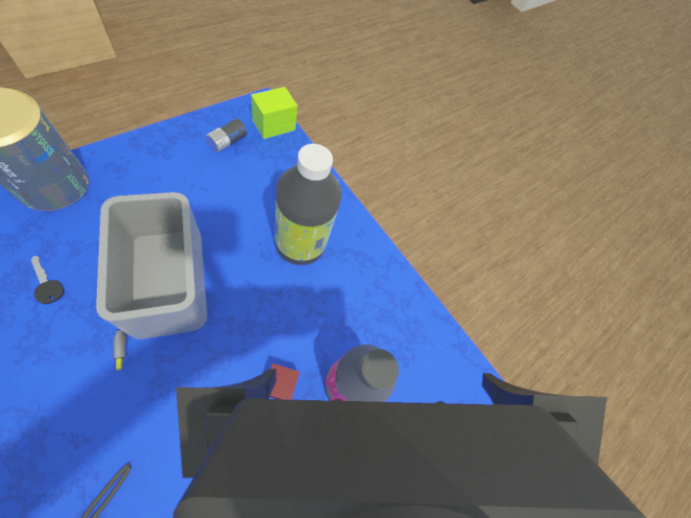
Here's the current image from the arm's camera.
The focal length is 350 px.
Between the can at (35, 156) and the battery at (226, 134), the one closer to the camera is the can.
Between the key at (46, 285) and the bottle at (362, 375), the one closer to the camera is the bottle.
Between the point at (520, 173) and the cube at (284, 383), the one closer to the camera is the cube at (284, 383).
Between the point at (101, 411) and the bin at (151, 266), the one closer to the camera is the point at (101, 411).
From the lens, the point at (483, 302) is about 130 cm away.
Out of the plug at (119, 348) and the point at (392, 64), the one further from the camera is the point at (392, 64).
